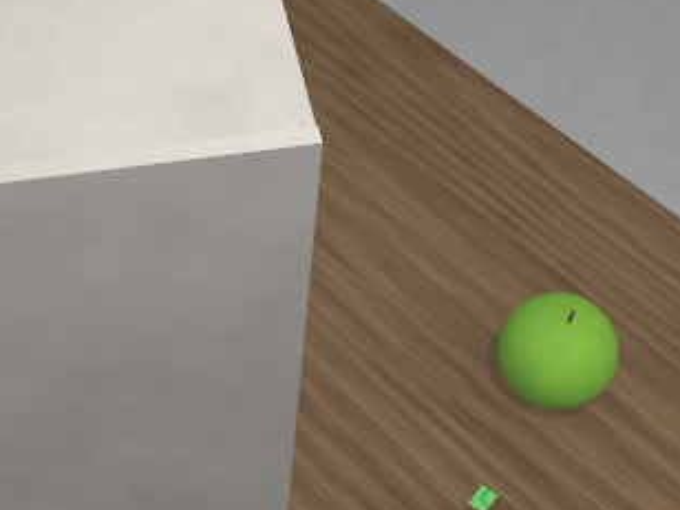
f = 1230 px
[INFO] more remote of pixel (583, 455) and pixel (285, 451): Pixel (583, 455)
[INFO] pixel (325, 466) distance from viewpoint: 28 inches
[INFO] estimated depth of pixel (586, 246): 32 inches
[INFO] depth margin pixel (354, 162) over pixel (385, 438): 5 inches
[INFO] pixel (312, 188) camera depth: 16 inches
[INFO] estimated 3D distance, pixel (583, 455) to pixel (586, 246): 6 inches
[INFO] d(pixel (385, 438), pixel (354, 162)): 8 inches
